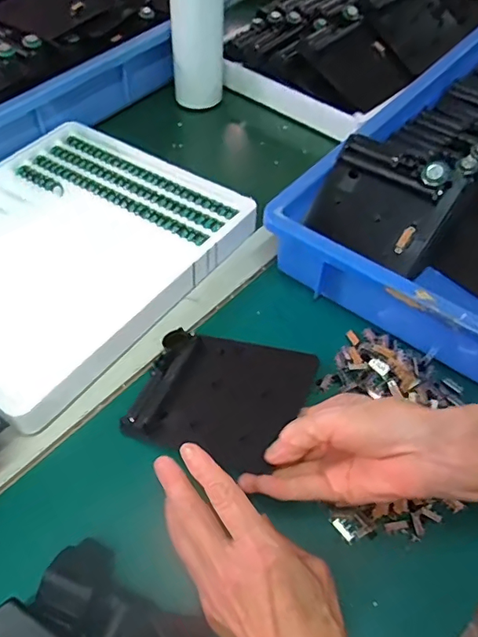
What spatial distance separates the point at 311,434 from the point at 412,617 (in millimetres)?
136

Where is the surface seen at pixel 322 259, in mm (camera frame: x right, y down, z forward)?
(69, -47, 429)

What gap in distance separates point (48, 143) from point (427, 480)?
0.564 metres

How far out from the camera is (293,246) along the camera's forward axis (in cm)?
45.0

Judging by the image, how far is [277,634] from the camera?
0.248 meters

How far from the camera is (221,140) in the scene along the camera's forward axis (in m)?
0.774

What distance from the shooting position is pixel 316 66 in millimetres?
675

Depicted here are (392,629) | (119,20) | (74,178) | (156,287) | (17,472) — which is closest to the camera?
(392,629)

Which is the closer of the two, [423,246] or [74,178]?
[423,246]

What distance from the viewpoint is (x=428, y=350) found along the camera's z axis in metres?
0.438

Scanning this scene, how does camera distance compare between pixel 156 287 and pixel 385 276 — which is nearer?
pixel 385 276

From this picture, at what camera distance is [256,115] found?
2.410 ft

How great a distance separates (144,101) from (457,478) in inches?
25.55

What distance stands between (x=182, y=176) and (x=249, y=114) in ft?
0.746

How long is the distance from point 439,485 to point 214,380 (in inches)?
7.32

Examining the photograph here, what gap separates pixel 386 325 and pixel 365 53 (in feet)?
1.418

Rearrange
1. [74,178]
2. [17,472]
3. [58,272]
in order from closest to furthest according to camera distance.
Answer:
[17,472] < [58,272] < [74,178]

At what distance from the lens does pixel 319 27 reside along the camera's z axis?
2.300 ft

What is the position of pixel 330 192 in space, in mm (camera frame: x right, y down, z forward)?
(83, -113, 478)

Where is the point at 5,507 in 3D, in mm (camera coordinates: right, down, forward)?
(-179, 146, 351)

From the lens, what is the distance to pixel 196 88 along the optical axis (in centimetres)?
69.8

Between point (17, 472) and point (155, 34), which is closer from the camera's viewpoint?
point (17, 472)

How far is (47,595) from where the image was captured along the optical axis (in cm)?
28.4
